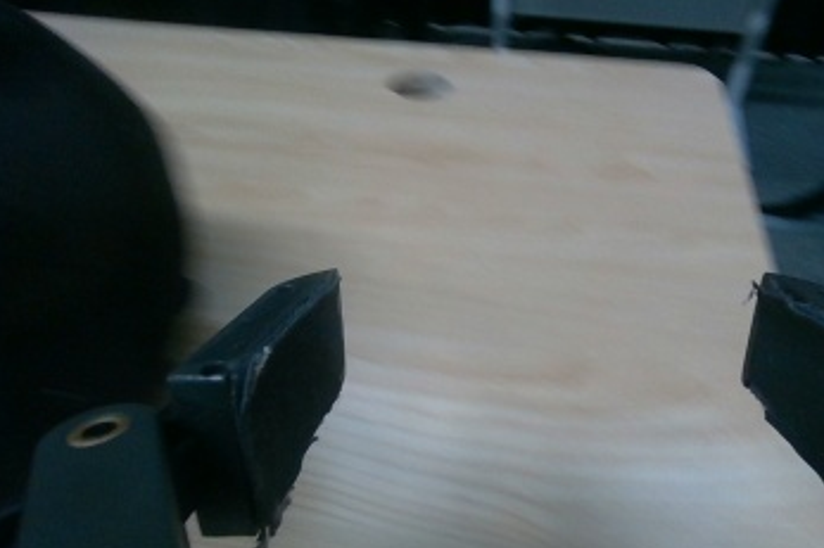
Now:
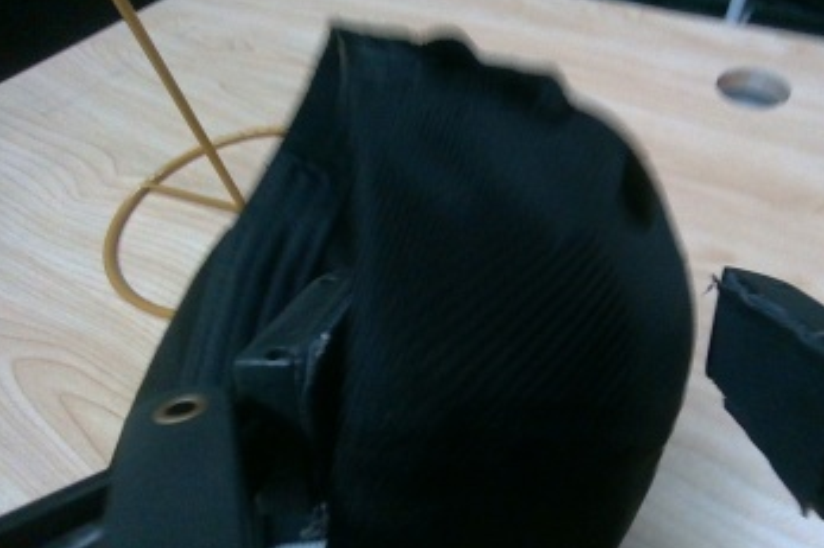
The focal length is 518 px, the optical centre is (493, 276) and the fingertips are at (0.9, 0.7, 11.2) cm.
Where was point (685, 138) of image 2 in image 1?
[356, 125]
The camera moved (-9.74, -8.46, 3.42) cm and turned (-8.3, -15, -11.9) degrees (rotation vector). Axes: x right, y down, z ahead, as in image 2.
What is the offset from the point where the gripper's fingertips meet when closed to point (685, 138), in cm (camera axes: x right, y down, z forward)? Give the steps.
Match in image 1: (356, 125)
Lens distortion: small
Corrected for the turn = (356, 125) rotated by (8.3, 15, 11.9) degrees = (533, 33)
Disparity in x = 533 - 685 = -152 px
Pixels from centre = 533 - 493 = 40 px
Depth = (focal length × move right - pixels from centre × move ahead) / disparity = (518 × (-9.74) - 40 × 3.42) / (-152) = (-5045.32 - 136.8) / (-152) = -5182.12 / (-152) = 34.1 cm
Right of the camera = (x - centre x) × depth / focal length = (685 - 493) × 34.1 / 518 = 12.6 cm
Down from the camera = (y - centre y) × depth / focal length = (138 - 276) × 34.1 / 518 = -9.1 cm
Offset = (right, down, depth) - fingertips = (12.6, -9.1, 34.1) - (0.9, 0.7, 11.2) = (11.7, -9.8, 22.9) cm
If I closed now, would that point be between the fingertips? no
